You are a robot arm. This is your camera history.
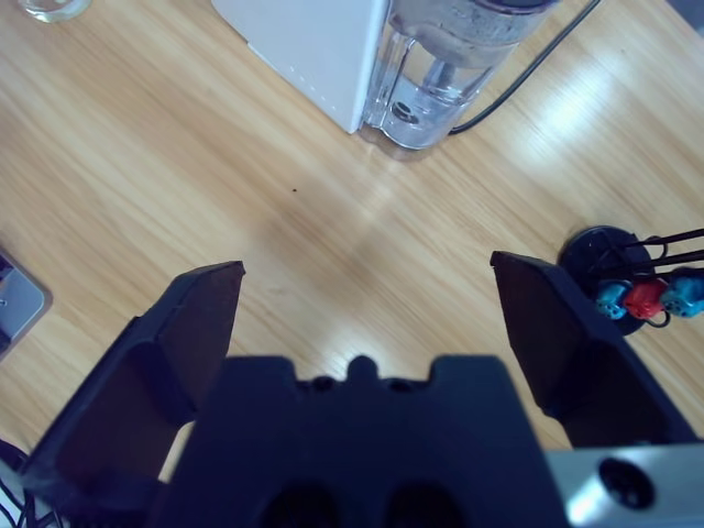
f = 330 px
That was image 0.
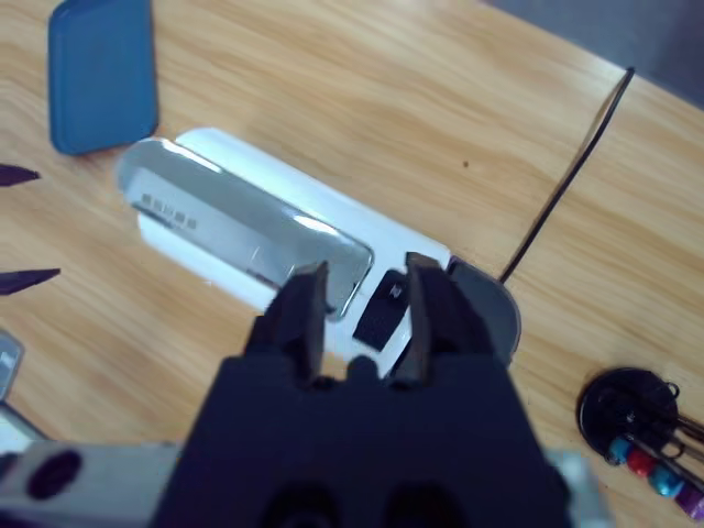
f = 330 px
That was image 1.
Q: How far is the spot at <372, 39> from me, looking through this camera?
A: Looking through the camera, the spot at <372, 39> is about 0.408 m away.
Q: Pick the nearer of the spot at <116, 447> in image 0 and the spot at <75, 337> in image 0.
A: Comparing the spot at <116, 447> in image 0 and the spot at <75, 337> in image 0, the smaller distance from the camera belongs to the spot at <116, 447> in image 0.
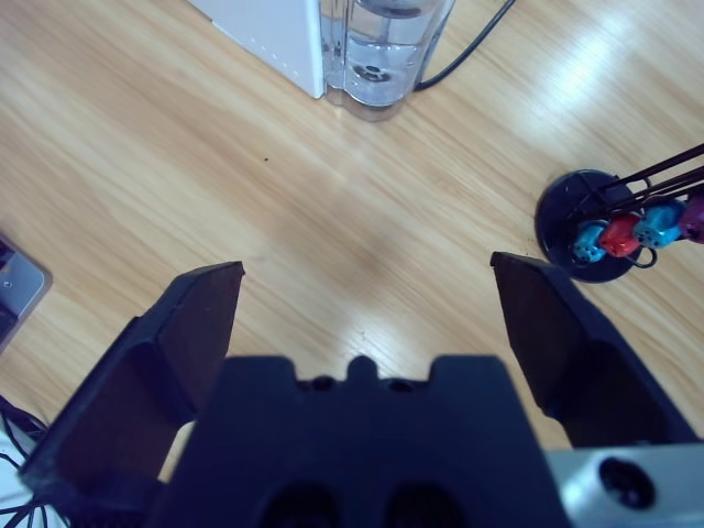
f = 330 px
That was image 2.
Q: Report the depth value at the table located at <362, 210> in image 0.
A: The depth of the table located at <362, 210> in image 0 is 0.300 m.
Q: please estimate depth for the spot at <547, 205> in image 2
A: The depth of the spot at <547, 205> in image 2 is 0.313 m.
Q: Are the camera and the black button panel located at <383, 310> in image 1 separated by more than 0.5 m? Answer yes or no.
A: No
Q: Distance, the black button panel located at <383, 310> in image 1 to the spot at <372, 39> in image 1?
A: The vector from the black button panel located at <383, 310> in image 1 to the spot at <372, 39> in image 1 has a length of 0.390 m.
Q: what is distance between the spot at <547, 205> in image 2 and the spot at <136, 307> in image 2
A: The 3D distance between the spot at <547, 205> in image 2 and the spot at <136, 307> in image 2 comes to 0.386 m.
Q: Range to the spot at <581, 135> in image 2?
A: Along the camera's viewing axis, the spot at <581, 135> in image 2 is 0.327 m out.
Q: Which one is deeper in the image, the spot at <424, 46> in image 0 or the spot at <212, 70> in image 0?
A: Between the spot at <212, 70> in image 0 and the spot at <424, 46> in image 0, the one lying at greater depth is the spot at <212, 70> in image 0.
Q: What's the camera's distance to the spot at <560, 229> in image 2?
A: The spot at <560, 229> in image 2 is at a depth of 0.311 m.
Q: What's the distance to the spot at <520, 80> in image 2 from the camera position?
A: The camera is separated from the spot at <520, 80> in image 2 by 0.326 m.
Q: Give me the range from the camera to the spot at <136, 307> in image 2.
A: Measured from the camera, the spot at <136, 307> in image 2 is 0.282 m away.
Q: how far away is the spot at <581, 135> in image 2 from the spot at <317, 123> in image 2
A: The vector from the spot at <317, 123> in image 2 to the spot at <581, 135> in image 2 has a length of 0.264 m.
